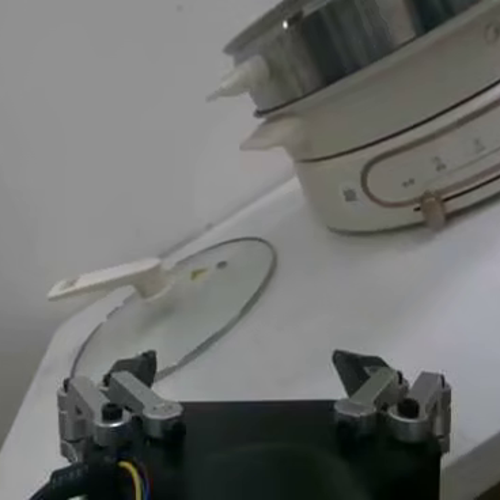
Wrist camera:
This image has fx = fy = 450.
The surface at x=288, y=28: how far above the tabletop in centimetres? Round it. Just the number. 20
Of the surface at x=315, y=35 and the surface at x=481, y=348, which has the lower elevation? surface at x=481, y=348
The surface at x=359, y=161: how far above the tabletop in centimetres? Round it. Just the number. 8
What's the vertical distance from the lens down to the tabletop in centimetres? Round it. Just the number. 20
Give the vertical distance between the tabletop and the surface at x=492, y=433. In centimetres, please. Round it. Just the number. 0
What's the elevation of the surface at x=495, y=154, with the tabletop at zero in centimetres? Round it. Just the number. 5
